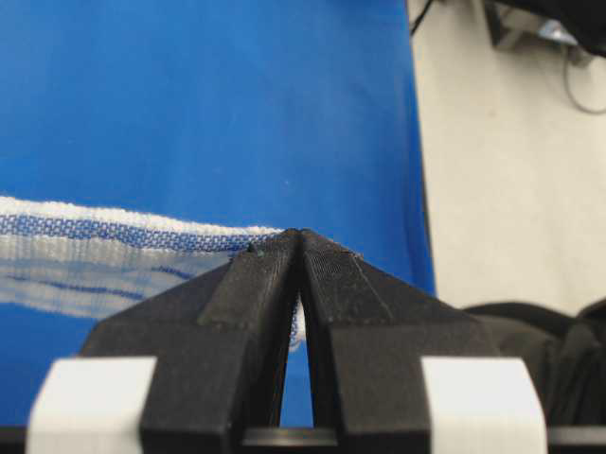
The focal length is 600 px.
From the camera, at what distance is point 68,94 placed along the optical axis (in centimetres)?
36.0

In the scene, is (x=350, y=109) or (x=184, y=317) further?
(x=350, y=109)

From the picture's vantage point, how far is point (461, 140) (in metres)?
1.51

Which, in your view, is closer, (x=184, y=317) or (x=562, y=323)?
(x=184, y=317)

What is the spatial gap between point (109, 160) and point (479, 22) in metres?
1.59

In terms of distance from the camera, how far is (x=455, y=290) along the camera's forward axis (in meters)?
1.32

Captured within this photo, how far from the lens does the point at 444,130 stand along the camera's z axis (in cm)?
150.5

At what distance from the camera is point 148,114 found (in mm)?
374

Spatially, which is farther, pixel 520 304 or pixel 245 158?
pixel 520 304

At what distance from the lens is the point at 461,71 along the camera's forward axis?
1610 mm

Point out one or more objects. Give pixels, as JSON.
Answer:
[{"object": "hem", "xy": [123, 228]}]

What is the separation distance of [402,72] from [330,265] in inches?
14.60

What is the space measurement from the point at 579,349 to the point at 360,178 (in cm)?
45.9

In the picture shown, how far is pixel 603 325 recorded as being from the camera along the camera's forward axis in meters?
0.79

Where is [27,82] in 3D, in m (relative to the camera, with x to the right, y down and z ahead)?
(-0.156, -0.083, 0.353)

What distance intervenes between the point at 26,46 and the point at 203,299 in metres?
0.32

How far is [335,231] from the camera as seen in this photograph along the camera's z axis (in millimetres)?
392

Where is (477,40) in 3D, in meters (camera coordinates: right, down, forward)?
(0.517, -0.513, 1.681)
